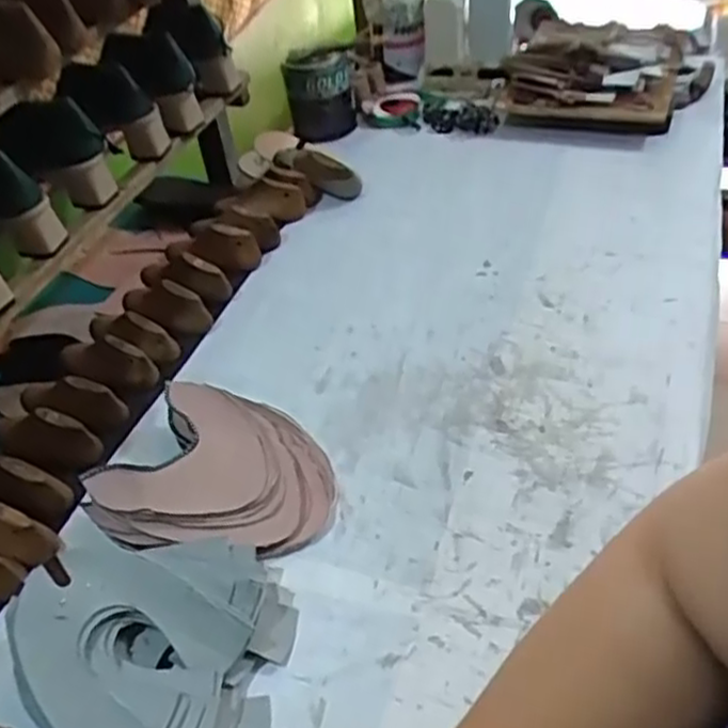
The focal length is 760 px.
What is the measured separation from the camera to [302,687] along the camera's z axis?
61.3cm

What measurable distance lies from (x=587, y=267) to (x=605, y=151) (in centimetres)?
28.8

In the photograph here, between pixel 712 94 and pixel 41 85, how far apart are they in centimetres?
104.7

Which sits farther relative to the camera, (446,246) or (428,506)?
(446,246)

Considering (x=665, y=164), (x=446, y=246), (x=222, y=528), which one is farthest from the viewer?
(x=665, y=164)

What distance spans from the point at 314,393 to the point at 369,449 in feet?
0.340

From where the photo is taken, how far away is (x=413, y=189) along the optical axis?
3.634 feet

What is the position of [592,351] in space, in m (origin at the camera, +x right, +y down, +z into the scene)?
(0.255, -0.014, 0.850)

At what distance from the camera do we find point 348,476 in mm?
767

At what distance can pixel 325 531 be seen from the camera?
0.713 meters

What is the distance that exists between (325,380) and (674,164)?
2.172 feet

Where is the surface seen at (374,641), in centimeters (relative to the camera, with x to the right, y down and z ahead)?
(0.8, 22.8, 63.1)

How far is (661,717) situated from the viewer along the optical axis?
0.376 meters

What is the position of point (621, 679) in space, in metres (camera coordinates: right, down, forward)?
(0.128, 0.156, 0.379)

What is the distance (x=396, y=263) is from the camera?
3.301 feet

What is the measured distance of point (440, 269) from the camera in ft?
3.216

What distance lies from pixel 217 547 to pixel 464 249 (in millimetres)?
515

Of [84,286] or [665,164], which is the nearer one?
[665,164]

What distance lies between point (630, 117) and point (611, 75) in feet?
0.229

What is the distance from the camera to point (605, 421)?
2.555ft

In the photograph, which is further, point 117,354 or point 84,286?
point 84,286

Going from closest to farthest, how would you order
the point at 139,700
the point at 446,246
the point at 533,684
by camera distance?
the point at 533,684 < the point at 139,700 < the point at 446,246

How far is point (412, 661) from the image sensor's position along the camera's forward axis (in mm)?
618
